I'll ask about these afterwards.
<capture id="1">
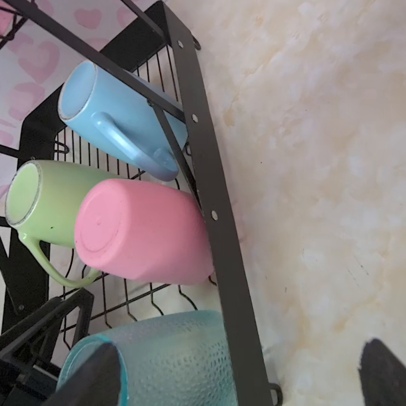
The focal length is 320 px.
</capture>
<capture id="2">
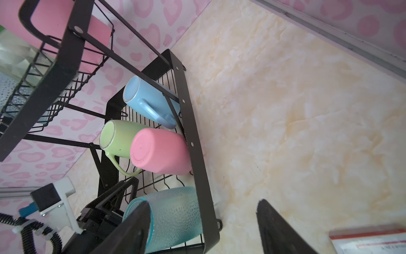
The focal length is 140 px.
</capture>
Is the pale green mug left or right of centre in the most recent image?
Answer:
left
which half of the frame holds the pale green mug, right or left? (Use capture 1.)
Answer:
left
